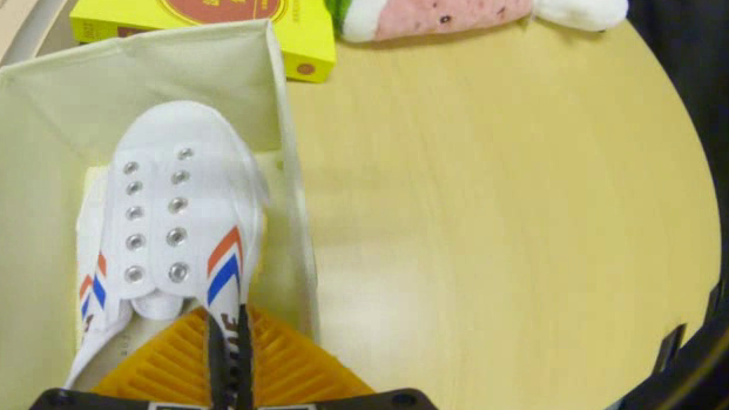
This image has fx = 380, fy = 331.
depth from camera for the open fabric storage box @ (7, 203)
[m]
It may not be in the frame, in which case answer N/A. 0.159m.
